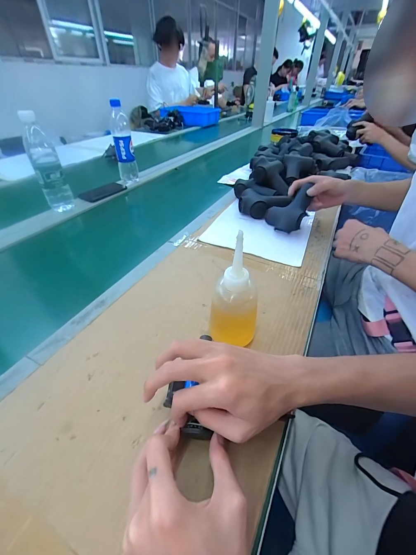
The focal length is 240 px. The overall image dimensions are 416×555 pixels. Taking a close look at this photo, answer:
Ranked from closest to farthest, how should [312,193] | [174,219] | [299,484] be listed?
[299,484], [312,193], [174,219]

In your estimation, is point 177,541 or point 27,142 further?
point 27,142

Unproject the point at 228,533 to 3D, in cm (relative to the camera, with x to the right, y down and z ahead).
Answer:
(1.4, 17.7, 16.9)

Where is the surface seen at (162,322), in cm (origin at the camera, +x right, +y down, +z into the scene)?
(-7.0, 6.9, 37.6)

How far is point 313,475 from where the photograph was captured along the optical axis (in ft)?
1.37

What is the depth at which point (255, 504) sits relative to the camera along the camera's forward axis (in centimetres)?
21.8

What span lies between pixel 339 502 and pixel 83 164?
4.644ft

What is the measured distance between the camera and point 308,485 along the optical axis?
16.17 inches

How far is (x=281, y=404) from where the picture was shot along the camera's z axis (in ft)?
0.72

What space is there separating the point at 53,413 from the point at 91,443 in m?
0.06

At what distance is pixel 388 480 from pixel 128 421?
1.409 ft

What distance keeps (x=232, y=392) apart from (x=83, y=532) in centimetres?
17.4

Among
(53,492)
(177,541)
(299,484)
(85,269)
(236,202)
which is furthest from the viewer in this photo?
(85,269)

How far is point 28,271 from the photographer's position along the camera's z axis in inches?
29.29

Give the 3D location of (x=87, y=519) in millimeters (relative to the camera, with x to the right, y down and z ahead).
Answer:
(-104, 210, 211)

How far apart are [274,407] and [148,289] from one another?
293mm

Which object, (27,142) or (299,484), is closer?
(299,484)

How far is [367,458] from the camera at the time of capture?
0.43 metres

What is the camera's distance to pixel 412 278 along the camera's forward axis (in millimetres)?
410

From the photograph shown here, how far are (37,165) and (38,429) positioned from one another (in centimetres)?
62.2

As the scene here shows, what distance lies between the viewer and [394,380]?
262mm

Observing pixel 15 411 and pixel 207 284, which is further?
pixel 207 284

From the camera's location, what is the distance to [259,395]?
21.2 centimetres
